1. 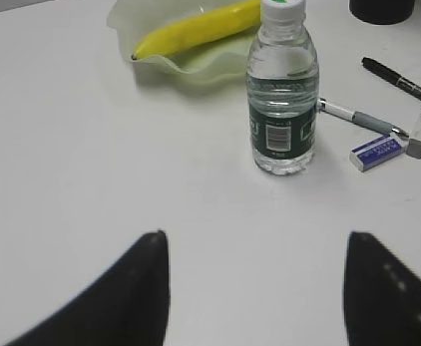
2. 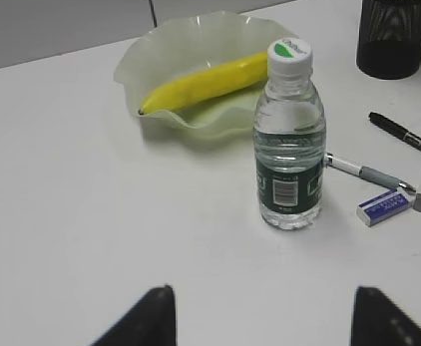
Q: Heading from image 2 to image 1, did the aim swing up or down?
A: down
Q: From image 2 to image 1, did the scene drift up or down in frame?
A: up
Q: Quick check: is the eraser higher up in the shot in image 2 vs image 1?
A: no
